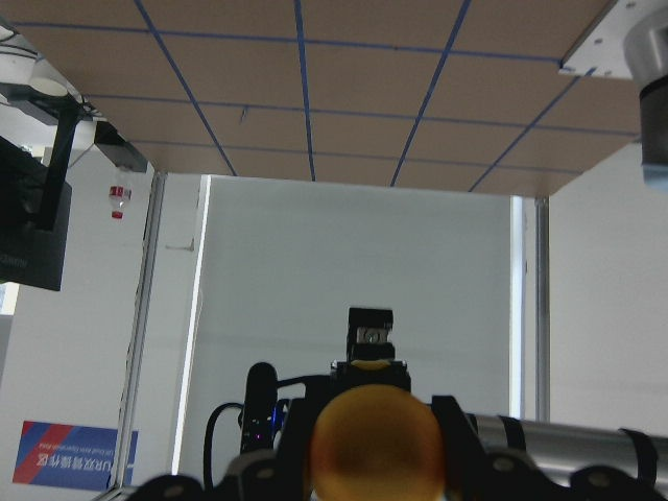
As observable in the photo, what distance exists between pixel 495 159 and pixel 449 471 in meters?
1.188

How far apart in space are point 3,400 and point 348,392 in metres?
2.935

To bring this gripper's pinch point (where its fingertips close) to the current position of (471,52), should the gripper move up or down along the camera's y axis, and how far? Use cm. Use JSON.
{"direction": "up", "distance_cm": 38.1}

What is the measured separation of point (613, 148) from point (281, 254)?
67.77 inches

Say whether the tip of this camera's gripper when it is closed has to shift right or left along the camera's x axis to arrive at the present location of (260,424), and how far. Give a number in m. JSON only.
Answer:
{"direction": "left", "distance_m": 0.070}

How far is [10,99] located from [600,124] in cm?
134.7

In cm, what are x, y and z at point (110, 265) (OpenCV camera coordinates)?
(-118.7, 7.9, 254.8)

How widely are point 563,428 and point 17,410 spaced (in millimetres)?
2715

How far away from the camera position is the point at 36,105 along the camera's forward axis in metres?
1.196

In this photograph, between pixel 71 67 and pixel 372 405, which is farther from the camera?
pixel 71 67

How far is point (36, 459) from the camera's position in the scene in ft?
7.929

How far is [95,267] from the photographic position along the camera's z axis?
2546 mm

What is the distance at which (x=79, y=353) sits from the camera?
2.486 metres

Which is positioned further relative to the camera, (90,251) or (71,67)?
(90,251)

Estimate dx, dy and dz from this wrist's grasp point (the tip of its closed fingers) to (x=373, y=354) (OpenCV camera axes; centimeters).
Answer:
(1.3, 1.1, 16.0)

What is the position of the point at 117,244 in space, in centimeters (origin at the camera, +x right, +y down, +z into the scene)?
(-115.5, -3.1, 256.3)

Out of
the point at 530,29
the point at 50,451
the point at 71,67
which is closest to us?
the point at 530,29

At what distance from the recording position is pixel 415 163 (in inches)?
50.65

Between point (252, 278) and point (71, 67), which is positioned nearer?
point (71, 67)

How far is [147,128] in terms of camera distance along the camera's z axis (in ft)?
3.869

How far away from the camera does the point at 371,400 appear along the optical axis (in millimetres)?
152

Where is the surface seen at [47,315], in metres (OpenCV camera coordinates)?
(-1.497, 0.338, 2.511)

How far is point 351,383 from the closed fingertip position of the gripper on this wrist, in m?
0.161

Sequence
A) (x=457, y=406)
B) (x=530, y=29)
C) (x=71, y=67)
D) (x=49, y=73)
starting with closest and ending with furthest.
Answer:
(x=457, y=406)
(x=530, y=29)
(x=71, y=67)
(x=49, y=73)

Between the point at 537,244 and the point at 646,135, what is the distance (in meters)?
0.834

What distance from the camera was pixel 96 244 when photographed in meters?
2.563

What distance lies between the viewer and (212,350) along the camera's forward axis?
2481mm
